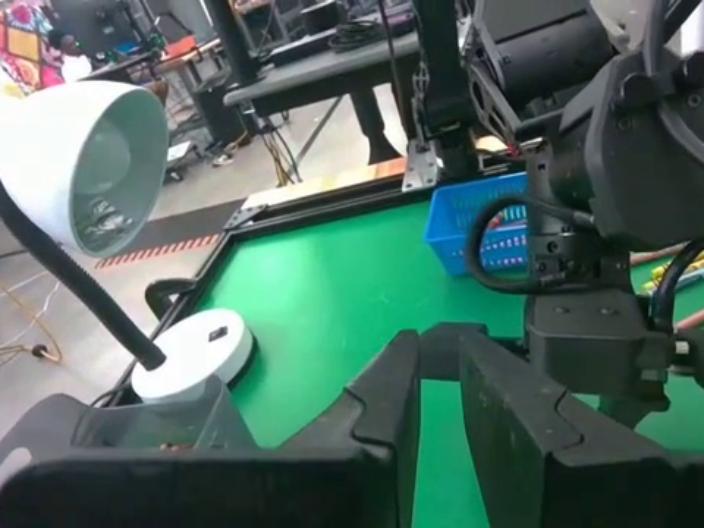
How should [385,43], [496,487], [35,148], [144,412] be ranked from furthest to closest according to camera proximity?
[385,43]
[144,412]
[35,148]
[496,487]

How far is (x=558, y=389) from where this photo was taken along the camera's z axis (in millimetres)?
72

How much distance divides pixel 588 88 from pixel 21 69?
6.274 metres

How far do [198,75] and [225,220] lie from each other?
1729mm

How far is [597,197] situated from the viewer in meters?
0.183

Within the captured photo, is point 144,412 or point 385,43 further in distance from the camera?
point 385,43

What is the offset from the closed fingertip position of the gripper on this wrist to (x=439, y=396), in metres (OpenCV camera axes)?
(0.051, 0.088, 0.273)

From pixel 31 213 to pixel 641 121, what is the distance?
365 millimetres

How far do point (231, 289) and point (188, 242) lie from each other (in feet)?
8.454

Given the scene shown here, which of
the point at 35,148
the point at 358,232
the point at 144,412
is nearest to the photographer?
the point at 35,148

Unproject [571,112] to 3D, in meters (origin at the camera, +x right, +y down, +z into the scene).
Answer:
(0.100, -0.069, 0.207)

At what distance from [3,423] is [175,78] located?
3109 mm

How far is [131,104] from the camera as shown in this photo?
35.2 cm

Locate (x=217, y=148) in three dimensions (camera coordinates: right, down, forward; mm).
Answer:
(-1141, -989, 4210)

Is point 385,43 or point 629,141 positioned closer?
point 629,141

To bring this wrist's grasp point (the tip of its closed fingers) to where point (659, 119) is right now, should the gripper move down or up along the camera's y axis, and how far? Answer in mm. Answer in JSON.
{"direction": "up", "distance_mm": 76}

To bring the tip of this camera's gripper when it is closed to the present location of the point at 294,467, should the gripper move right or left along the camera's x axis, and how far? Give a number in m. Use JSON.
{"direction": "left", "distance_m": 0.025}

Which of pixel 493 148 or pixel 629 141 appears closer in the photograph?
pixel 629 141

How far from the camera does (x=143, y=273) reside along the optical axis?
292.1cm

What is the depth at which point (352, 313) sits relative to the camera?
0.512 meters

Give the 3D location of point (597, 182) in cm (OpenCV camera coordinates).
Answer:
(9.8, -3.3, 18.1)

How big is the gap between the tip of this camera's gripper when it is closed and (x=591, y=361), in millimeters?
123

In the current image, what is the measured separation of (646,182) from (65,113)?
1.097ft

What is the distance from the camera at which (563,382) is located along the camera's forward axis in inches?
7.99

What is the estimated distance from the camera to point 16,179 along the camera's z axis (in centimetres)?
33.0

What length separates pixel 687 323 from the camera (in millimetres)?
340

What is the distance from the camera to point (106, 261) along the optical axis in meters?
3.253
